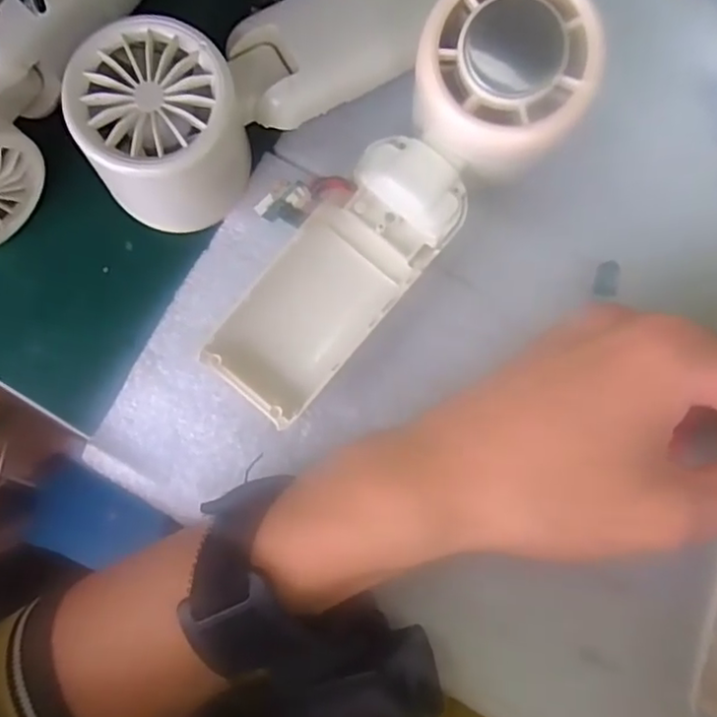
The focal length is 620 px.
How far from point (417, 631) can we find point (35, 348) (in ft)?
0.605

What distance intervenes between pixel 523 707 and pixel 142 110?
9.87 inches

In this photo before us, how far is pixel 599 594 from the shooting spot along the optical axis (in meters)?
0.232

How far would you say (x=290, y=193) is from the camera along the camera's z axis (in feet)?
0.674

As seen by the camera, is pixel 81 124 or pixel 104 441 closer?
pixel 81 124

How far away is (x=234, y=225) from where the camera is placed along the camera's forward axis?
0.245m

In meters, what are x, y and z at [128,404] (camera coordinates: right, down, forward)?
(-0.092, 0.018, 0.242)

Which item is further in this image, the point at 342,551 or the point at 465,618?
the point at 465,618

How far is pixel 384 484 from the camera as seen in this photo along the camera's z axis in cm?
17.9

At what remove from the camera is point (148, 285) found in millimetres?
257

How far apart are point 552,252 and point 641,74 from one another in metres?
0.078

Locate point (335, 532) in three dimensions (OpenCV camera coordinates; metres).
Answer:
(-0.007, 0.051, 0.179)

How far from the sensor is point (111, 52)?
0.203 meters

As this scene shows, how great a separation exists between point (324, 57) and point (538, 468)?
159 mm

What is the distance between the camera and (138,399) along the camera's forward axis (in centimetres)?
24.2

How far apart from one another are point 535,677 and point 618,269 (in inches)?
6.28

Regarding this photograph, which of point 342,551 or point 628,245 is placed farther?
point 628,245

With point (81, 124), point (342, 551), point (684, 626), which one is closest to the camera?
point (342, 551)

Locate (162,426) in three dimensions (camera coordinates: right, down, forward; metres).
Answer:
(-0.078, 0.027, 0.242)

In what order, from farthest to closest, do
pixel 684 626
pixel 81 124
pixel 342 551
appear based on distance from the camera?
1. pixel 684 626
2. pixel 81 124
3. pixel 342 551

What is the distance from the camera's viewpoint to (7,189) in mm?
235

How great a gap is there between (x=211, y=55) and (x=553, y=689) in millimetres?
255

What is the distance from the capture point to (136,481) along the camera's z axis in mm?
242
